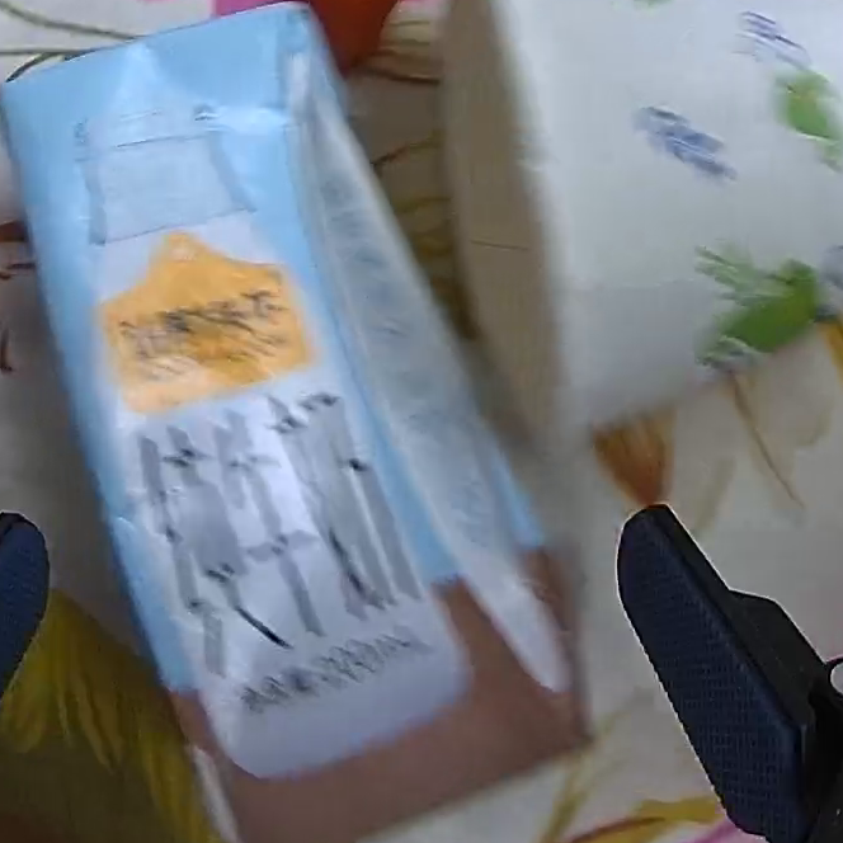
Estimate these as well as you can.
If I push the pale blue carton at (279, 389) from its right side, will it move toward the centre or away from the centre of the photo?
away from the centre
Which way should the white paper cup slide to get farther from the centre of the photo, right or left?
right
